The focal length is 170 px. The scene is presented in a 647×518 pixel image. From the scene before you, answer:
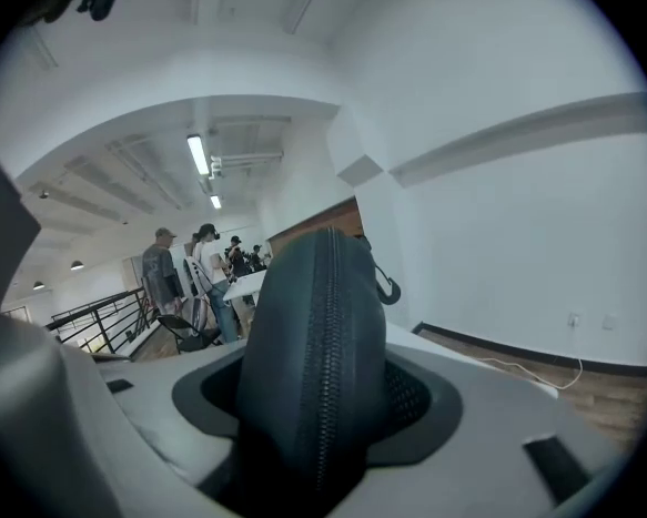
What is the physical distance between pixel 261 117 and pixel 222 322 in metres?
2.662

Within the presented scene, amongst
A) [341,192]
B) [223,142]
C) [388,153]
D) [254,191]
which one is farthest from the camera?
[254,191]

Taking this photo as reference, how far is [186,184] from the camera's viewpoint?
3.111 metres

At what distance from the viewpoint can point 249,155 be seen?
2.303m

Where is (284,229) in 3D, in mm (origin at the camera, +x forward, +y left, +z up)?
(3548, 849, 656)

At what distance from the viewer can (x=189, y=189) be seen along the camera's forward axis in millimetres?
3366

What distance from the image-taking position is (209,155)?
78.84 inches

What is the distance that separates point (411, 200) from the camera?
121.4 cm

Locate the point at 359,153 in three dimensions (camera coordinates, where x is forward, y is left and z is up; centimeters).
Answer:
(111.4, -27.1, 79.0)

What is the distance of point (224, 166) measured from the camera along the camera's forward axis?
7.841ft

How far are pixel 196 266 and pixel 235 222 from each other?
414.6cm

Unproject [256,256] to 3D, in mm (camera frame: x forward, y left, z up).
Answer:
(4322, 1803, 56)

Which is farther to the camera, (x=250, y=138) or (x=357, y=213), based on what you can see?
(x=250, y=138)

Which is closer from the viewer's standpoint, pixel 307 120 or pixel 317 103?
pixel 317 103

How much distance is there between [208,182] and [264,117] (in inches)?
68.45

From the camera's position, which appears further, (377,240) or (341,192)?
(341,192)

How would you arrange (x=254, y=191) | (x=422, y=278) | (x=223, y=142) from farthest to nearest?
(x=254, y=191) > (x=223, y=142) > (x=422, y=278)

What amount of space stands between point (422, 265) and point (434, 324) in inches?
22.35

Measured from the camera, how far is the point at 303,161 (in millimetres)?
2155

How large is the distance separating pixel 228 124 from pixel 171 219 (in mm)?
4303

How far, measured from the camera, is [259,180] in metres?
3.995

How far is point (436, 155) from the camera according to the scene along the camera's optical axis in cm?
90.0

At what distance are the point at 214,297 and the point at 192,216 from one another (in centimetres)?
446.4
